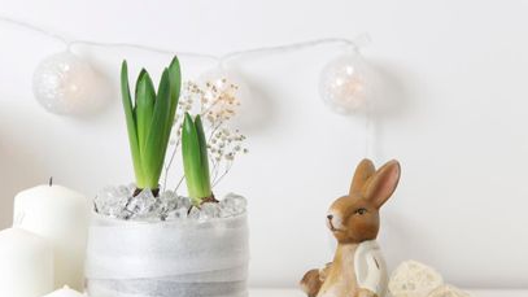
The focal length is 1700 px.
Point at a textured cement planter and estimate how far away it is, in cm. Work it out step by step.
Position in the image: (170, 278)
Endpoints: (86, 273), (245, 283)
Apparent size = sqrt((245 - 86)**2 + (283 - 273)**2) = 159 px
Physical size ~ 13.7 cm
Distance = focal length * physical size / apparent size = 1700 * 13.7 / 159 = 146.5 cm
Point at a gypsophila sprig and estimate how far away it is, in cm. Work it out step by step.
Position in the image: (214, 123)
Endpoints: (208, 81), (218, 182)
Apparent size = sqrt((218 - 208)**2 + (182 - 81)**2) = 101 px
Physical size ~ 10.4 cm
Distance = focal length * physical size / apparent size = 1700 * 10.4 / 101 = 175.0 cm
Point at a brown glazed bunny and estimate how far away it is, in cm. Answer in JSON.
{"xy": [356, 279], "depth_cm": 146.0}
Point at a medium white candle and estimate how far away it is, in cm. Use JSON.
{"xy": [11, 282], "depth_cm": 148.1}
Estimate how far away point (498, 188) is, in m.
1.816
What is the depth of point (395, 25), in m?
1.782
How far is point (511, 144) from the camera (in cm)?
181.1
